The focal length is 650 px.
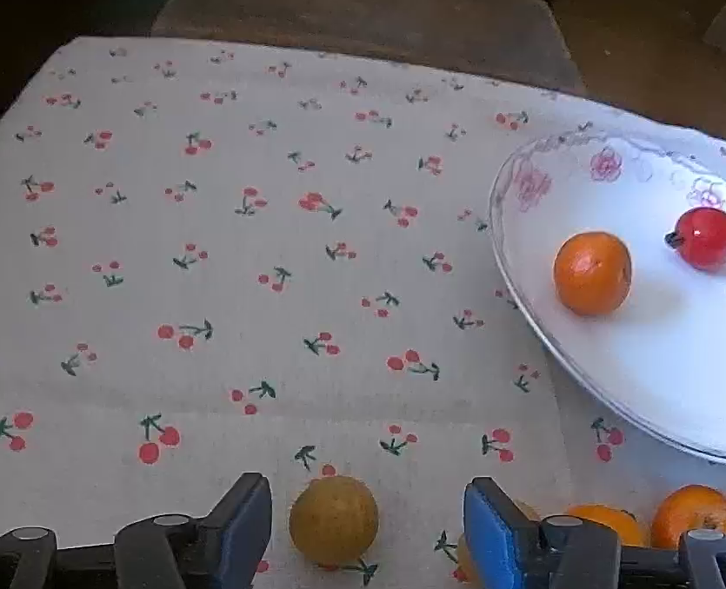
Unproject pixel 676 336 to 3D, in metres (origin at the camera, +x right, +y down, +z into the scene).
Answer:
(0.139, 0.017, 0.266)

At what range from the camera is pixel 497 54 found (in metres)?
0.408

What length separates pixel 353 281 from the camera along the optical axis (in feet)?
0.849

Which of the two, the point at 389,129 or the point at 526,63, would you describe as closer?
the point at 389,129

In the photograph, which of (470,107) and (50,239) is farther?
(470,107)

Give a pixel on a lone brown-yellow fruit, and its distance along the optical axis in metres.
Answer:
(333,519), 0.172 metres

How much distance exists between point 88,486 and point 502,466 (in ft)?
0.450

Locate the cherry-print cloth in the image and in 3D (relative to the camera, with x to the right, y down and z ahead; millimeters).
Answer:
[199,274], at (-62, -8, 244)

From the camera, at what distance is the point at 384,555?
0.188m

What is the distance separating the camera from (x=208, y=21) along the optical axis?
374mm

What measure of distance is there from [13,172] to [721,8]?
54.48 inches

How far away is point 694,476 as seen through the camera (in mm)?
226

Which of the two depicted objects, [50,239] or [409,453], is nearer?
[409,453]

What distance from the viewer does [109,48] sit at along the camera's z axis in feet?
1.133

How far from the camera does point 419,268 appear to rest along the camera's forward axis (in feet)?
0.888

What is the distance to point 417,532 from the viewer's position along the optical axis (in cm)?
19.5

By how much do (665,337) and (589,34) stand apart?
957 millimetres

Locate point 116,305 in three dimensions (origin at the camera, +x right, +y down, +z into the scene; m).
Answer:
(-0.090, 0.003, 0.226)

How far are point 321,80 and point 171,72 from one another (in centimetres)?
8.3
